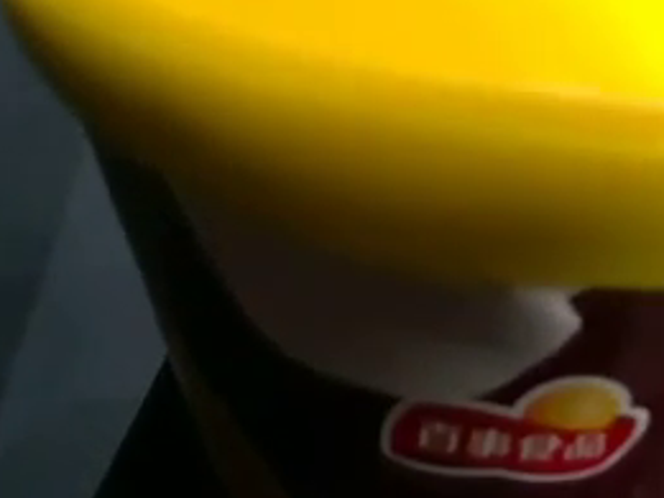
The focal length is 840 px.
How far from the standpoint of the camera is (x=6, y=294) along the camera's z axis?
284 mm

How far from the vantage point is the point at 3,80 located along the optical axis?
0.361 metres

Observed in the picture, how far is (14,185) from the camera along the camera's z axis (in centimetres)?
31.9

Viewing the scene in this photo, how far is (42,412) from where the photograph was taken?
0.832 ft

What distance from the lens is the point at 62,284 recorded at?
28.6 centimetres

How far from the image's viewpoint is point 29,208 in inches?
12.26

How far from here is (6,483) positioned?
238mm

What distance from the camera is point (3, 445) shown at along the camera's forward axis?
246mm
